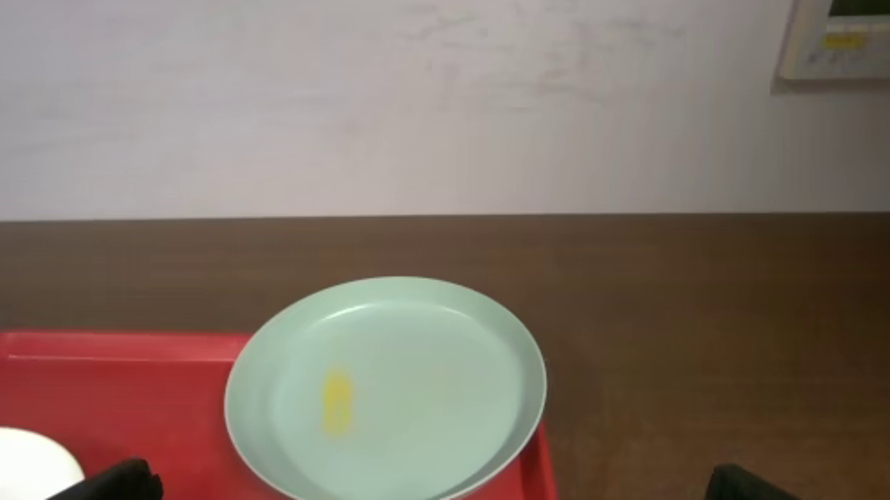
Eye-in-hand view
With the gripper at the image centre, which of its sides is less likely to bump the red tray near (117, 391), right or left?
Right.
Suppose someone pokes the red tray near (117, 391) so it slides left in the picture; does it go away from the centre or toward the centre of the frame?
Away from the centre.
